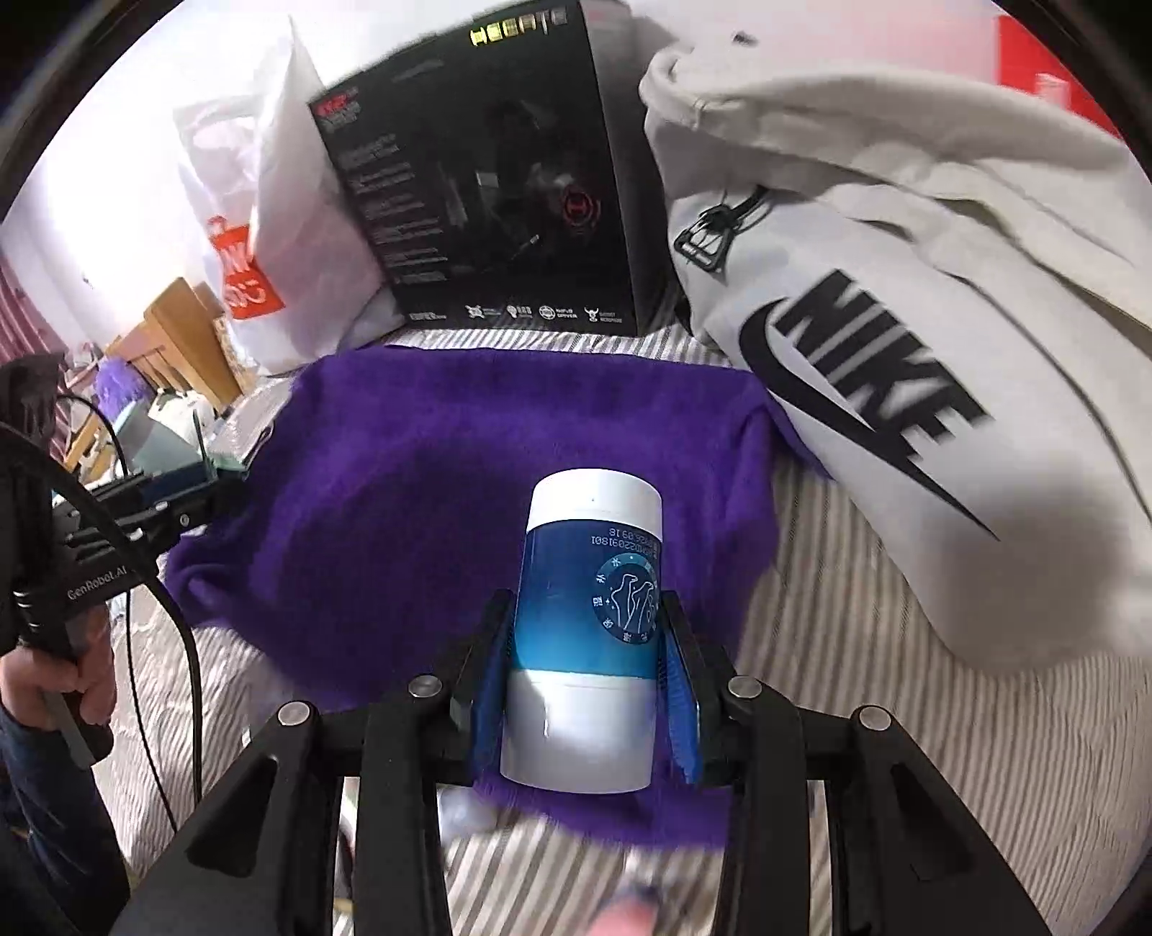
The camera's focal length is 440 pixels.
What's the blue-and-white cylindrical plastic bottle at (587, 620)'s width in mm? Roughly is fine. 34 millimetres
